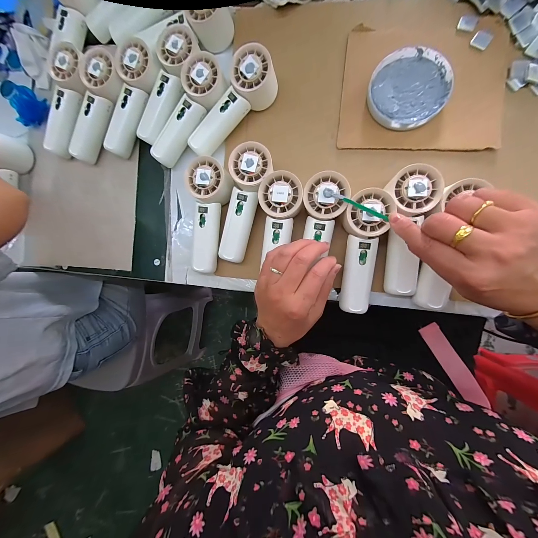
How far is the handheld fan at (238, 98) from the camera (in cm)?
33.0
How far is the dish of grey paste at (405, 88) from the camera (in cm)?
31.4
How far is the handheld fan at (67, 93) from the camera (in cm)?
36.6
